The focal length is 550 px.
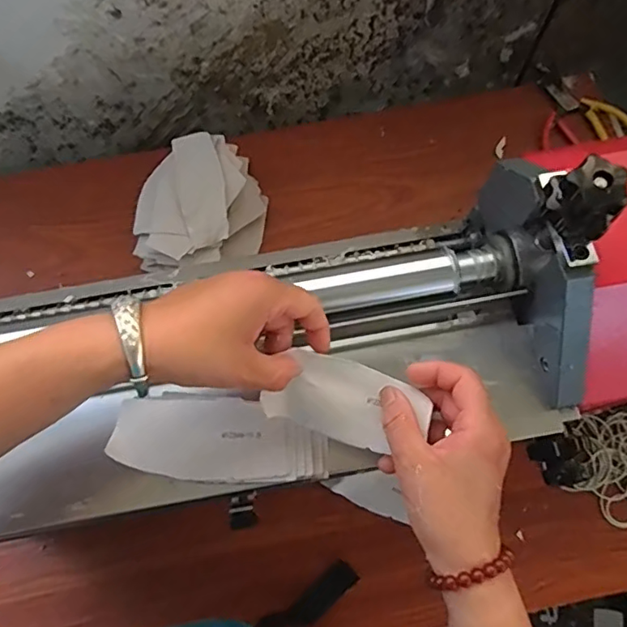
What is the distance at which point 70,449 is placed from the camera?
0.589 meters

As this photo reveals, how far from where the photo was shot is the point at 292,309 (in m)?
0.338

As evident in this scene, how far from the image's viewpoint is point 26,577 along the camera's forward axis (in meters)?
0.566

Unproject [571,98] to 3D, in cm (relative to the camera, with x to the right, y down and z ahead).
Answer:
(33.9, -28.2, 72.0)

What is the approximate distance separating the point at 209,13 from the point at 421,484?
0.598m

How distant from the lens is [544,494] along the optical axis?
1.863 feet

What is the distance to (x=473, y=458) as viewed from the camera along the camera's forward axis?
1.047ft

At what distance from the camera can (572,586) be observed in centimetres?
54.6

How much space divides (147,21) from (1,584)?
64.0 cm

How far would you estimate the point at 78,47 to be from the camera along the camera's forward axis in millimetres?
661

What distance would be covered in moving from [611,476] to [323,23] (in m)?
0.636

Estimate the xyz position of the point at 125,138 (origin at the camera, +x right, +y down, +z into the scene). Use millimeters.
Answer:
(-285, -264, 830)

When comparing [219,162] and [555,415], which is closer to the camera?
[555,415]

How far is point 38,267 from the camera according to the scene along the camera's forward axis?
0.679 meters

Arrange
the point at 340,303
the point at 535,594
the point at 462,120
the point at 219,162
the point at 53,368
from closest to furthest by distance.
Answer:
the point at 53,368, the point at 340,303, the point at 535,594, the point at 219,162, the point at 462,120

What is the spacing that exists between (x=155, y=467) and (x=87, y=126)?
585 millimetres

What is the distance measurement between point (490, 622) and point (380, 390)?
147mm

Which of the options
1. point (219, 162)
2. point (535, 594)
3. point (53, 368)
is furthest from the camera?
point (219, 162)

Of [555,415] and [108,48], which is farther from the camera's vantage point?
[108,48]

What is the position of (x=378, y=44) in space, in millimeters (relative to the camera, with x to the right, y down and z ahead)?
(91, -376, 766)

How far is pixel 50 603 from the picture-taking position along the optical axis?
1.849 feet

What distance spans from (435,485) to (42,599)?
1.534 ft

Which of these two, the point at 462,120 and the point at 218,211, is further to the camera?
the point at 462,120
